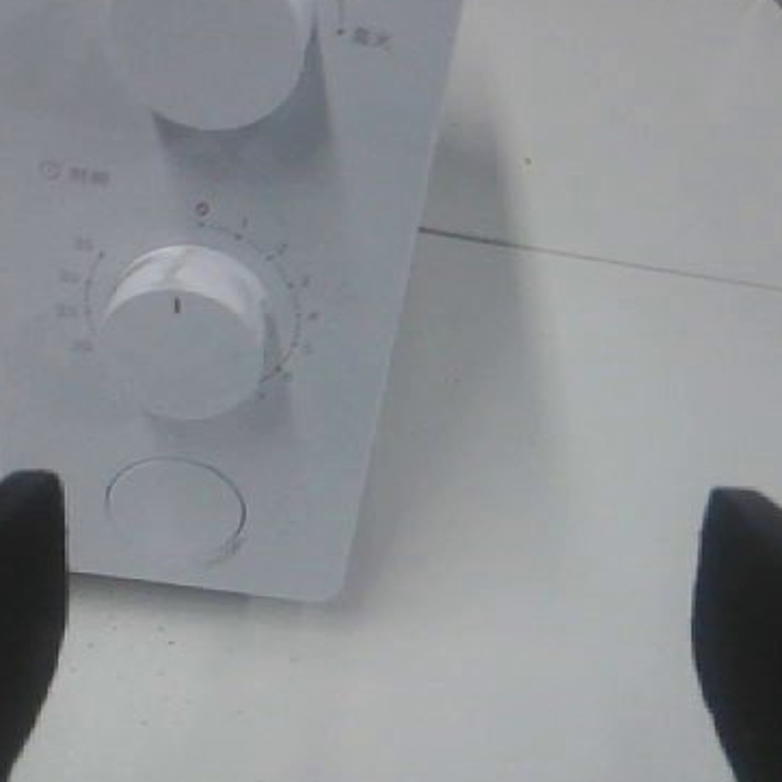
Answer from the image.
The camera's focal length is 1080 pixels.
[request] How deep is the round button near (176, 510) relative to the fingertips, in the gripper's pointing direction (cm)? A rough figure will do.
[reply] 13 cm
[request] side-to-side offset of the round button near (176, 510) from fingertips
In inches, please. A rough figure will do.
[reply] left: 2 in
